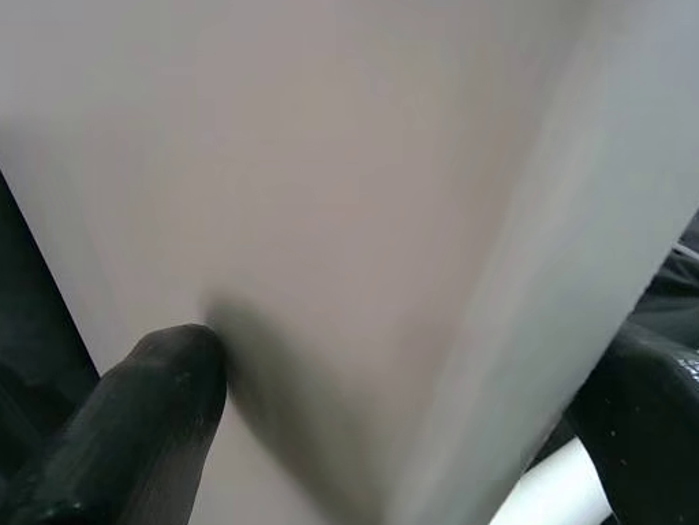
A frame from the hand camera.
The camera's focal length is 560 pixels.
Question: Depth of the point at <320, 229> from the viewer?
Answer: approx. 7 cm

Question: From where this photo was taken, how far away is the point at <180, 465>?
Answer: approx. 7 cm

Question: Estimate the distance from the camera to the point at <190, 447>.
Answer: approx. 8 cm

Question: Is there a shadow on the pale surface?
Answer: Yes, there is.

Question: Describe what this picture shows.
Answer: A close-up view of a plain, pale surface with a soft shadow on it, dark gripper fingers at the lower left and right, and a bit of a white object near the bottom right.

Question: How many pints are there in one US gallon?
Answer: There are eight pints in one US gallon.

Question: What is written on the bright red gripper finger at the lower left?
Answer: The finger is black, not red, and no writing is visible.

